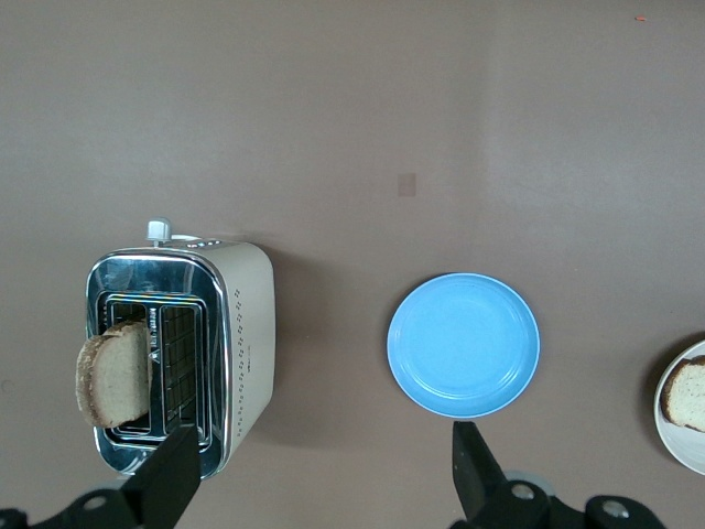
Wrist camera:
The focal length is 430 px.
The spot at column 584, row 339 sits 57.1 centimetres from the camera.
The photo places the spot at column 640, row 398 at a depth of 57.4 centimetres.
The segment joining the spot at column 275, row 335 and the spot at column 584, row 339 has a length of 42.4 centimetres.
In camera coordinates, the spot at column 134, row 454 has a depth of 45.5 centimetres.
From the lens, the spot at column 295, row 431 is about 63.0 centimetres away.
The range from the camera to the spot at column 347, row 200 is 57.8 centimetres.
